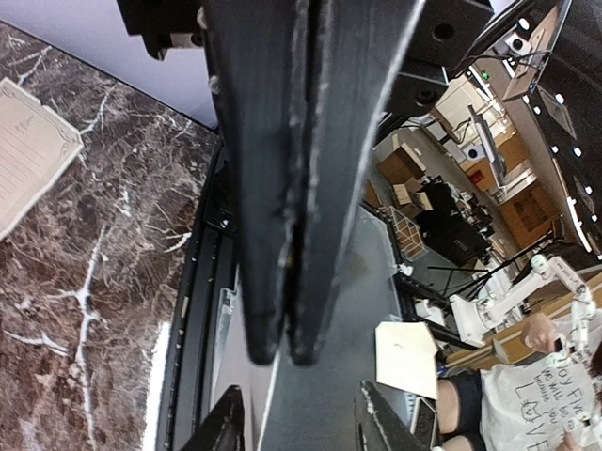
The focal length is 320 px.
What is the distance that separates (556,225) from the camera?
2.20 metres

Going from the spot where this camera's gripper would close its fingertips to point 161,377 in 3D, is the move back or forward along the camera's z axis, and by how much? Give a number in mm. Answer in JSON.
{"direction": "forward", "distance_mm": 215}

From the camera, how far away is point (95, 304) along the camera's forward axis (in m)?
0.30

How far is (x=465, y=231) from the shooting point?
126.37 inches

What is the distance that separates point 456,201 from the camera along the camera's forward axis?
3.27 m

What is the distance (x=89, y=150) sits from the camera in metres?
0.40

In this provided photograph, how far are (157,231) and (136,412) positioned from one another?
23.7 centimetres

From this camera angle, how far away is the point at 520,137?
13.713 feet

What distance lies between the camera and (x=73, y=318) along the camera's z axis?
27.7cm

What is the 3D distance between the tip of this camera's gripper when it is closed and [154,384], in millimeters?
280

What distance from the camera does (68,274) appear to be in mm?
296

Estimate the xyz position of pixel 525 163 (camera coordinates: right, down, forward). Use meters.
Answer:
(3.697, -1.018, 4.161)

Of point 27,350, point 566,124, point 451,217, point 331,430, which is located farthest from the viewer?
point 566,124

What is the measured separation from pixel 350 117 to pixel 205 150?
0.58 metres

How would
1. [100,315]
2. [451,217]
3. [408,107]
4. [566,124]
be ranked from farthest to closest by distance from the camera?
[566,124] > [451,217] > [100,315] > [408,107]

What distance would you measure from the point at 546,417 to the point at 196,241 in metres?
0.96

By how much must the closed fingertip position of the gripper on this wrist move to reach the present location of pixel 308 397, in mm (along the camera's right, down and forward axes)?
(20, 189, 323)

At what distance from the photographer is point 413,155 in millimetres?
3525

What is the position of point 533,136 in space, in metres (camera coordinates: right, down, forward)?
(3.849, -1.443, 4.035)

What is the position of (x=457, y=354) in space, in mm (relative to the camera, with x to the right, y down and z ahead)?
(1149, 894, 1938)

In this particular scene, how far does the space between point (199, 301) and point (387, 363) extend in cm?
37.4

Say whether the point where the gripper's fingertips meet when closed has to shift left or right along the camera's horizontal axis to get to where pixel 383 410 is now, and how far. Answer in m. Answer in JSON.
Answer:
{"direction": "right", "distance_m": 0.021}

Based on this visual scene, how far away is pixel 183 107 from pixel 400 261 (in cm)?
65.8

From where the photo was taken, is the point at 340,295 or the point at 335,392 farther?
the point at 340,295

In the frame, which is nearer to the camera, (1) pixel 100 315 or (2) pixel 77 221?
(1) pixel 100 315

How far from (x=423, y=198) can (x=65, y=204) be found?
3.58 meters

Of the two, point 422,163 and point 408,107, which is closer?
point 408,107
